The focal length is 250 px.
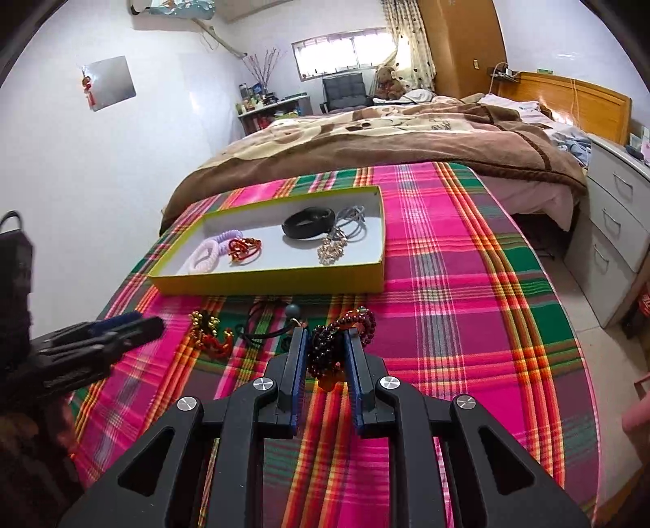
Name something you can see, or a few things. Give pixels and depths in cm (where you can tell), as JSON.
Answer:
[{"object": "dark garnet-bead bracelet", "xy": [339, 337]}, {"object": "yellow-rimmed cardboard tray", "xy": [268, 280], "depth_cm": 22.0}]

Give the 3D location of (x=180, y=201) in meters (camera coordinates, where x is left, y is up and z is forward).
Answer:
(0.563, 0.282, 0.843)

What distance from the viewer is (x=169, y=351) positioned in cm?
20.8

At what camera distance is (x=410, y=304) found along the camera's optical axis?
0.194m

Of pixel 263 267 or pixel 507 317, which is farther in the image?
pixel 263 267

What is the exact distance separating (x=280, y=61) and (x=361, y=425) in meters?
3.308

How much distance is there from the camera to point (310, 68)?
2206mm

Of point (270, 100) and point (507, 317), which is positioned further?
point (270, 100)

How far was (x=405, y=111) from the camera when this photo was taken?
1.125m

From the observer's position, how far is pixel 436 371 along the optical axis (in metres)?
0.146

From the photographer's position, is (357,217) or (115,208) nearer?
(357,217)

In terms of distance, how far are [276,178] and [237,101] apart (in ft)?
7.711

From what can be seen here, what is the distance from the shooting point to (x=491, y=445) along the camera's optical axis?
1.74 inches

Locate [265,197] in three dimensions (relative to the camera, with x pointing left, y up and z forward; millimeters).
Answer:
(105, 138, 436)

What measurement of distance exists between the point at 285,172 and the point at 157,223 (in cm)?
123.6

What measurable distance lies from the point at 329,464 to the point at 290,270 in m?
0.150

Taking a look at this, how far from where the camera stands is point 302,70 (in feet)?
7.284

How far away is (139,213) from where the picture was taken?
129.4cm
